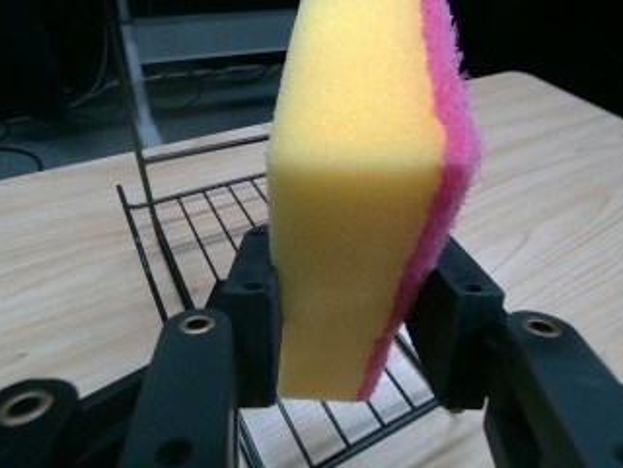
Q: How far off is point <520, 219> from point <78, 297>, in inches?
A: Around 13.0 in.
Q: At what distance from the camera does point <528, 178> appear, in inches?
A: Around 15.4 in.
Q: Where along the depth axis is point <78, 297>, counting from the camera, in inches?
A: 10.1 in, roughly.
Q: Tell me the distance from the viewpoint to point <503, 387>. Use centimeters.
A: Around 7.1 cm.
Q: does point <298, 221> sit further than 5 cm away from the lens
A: Yep.
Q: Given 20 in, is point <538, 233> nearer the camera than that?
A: Yep.
